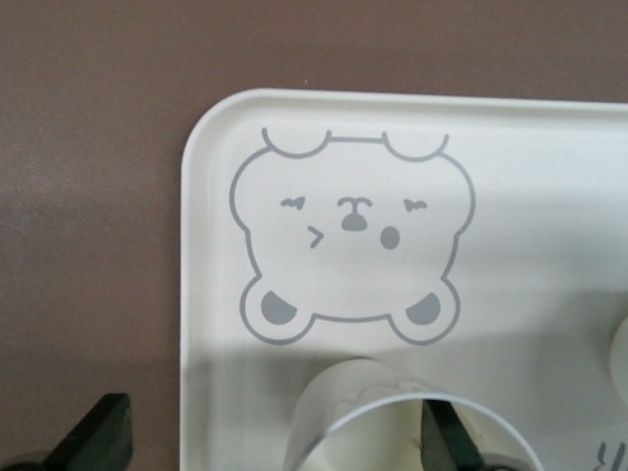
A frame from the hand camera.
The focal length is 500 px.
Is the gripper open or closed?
Open

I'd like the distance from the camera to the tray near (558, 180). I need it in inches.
8.4 inches

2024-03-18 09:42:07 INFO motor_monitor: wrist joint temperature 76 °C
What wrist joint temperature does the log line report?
76 °C

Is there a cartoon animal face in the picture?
Yes

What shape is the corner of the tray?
The corner of the tray is rounded.

